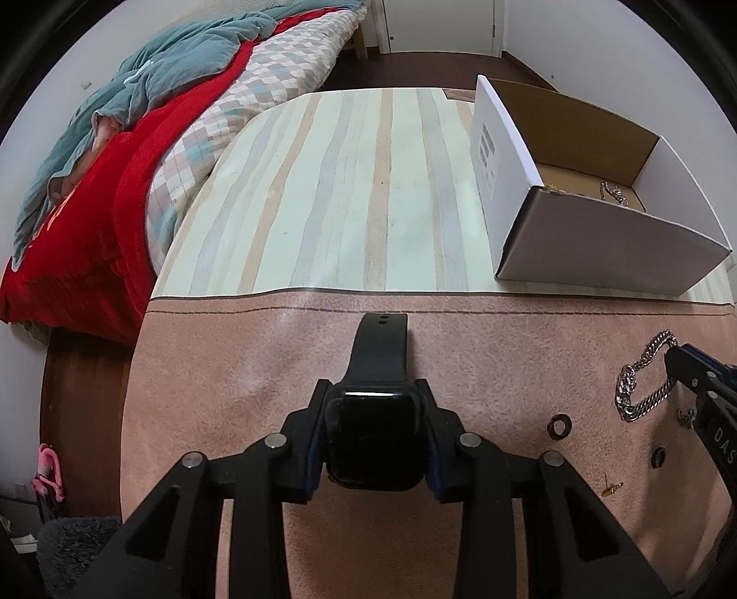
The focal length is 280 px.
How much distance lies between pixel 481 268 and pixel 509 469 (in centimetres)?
11.3

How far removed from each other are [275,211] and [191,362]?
12.0 cm

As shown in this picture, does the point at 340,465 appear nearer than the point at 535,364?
Yes

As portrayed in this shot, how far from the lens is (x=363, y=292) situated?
0.505ft

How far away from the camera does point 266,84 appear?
12.08 inches

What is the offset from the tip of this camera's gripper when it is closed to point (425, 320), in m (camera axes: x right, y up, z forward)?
(0.028, 0.031, 0.013)

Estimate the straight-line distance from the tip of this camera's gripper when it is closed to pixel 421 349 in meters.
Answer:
0.031

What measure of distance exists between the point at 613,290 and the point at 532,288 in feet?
0.216

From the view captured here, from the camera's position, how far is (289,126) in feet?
0.791

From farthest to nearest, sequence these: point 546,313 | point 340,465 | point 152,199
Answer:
point 152,199 > point 546,313 > point 340,465

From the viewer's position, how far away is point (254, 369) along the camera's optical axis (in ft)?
0.473

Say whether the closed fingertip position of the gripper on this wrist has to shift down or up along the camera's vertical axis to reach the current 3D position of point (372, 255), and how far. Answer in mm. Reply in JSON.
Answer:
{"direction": "up", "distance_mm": 68}

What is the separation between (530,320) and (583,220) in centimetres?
6.3

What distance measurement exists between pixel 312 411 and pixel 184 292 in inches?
5.83

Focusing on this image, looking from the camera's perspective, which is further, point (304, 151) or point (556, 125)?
point (304, 151)

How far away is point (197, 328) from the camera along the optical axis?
159mm

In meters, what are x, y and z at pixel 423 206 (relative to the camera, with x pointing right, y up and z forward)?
(0.034, 0.070, 0.173)

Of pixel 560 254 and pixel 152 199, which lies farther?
pixel 152 199

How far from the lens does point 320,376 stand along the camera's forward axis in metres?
0.138

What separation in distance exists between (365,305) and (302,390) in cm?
5.5

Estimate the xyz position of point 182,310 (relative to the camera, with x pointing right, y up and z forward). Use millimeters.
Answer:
(-133, 2, 167)

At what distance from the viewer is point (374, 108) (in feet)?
0.773

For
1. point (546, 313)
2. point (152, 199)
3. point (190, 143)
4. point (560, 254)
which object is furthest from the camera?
point (190, 143)

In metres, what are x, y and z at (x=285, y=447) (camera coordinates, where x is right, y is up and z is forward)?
(-0.025, -0.039, 0.073)

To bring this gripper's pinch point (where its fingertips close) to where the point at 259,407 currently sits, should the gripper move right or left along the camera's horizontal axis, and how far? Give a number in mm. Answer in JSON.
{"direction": "left", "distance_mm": 59}

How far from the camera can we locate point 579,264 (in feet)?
0.384

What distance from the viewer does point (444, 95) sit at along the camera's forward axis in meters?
0.237
